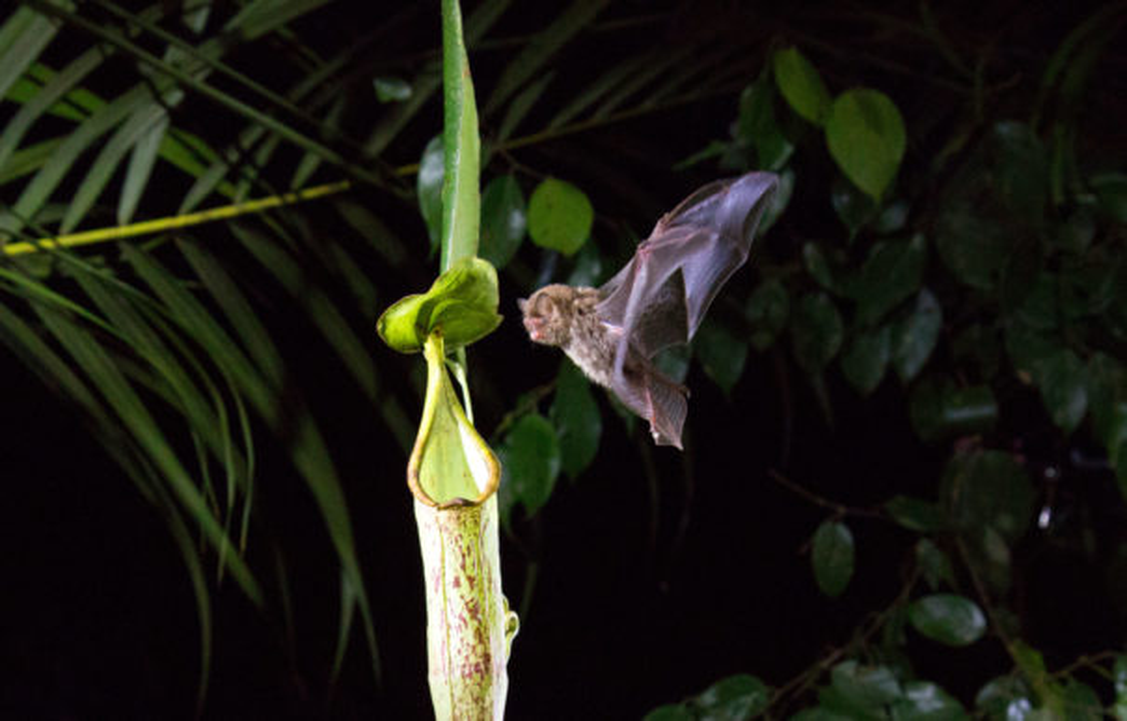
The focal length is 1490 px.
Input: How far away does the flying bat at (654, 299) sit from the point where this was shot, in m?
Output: The flying bat at (654, 299) appears at a camera distance of 0.508 m.
